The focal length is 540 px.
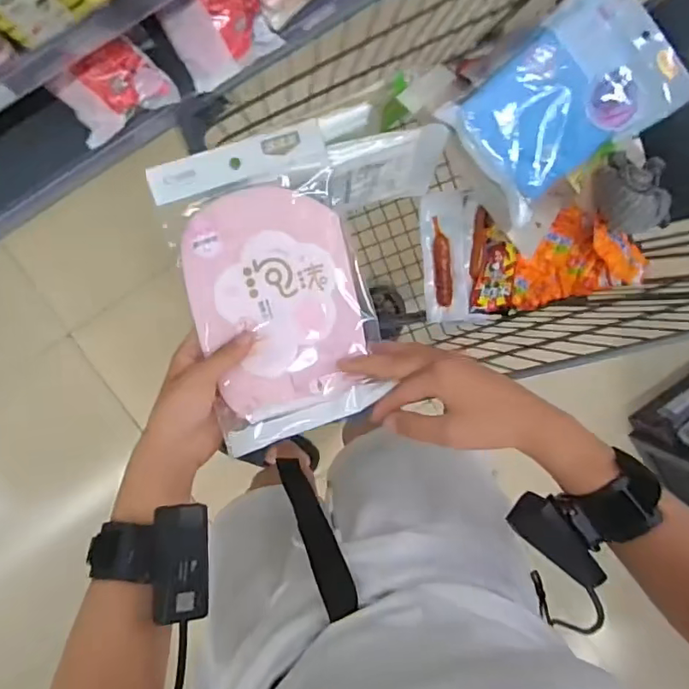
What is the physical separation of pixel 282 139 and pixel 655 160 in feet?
1.731

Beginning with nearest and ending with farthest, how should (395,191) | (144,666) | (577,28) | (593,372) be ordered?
(144,666)
(577,28)
(395,191)
(593,372)

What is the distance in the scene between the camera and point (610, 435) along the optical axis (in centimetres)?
151.4

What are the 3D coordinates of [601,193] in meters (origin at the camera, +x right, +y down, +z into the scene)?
(0.350, -0.205, 0.731)

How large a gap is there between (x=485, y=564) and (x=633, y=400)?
4.077ft

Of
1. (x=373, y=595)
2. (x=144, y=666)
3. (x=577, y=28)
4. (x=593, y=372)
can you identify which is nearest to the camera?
(x=144, y=666)

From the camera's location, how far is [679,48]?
2.112ft

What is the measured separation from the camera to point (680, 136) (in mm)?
686

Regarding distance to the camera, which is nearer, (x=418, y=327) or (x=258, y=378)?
(x=258, y=378)

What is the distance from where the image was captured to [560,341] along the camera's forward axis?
610mm

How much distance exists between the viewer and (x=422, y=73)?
710 millimetres

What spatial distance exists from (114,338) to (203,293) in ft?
3.435

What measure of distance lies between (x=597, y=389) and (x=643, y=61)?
1.057 m

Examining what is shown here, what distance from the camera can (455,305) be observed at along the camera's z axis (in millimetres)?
821

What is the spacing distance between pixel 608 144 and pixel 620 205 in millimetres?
80

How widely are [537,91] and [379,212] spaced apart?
0.270m

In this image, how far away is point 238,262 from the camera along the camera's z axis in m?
0.412

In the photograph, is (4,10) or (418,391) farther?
(4,10)

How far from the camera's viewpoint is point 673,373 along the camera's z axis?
1.359 m

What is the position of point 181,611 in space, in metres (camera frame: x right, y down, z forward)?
(-0.099, 0.163, 0.327)

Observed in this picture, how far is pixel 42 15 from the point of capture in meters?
0.692

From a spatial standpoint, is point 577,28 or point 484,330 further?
point 484,330

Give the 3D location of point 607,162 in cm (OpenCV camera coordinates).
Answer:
(34.9, -24.1, 71.3)
